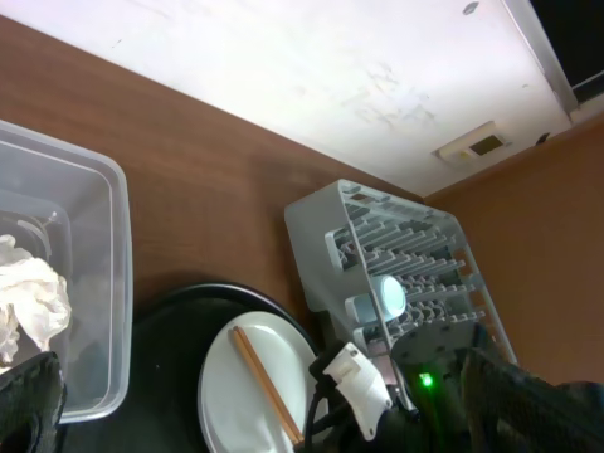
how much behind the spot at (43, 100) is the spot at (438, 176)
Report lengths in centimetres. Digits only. 67.6
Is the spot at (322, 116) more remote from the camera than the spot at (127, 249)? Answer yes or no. yes
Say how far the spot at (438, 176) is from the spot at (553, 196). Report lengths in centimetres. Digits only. 25.5
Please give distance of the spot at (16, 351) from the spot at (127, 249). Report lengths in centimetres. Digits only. 10.9
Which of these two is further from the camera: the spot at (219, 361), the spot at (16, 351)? spot at (219, 361)
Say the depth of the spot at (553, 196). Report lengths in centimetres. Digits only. 100.3
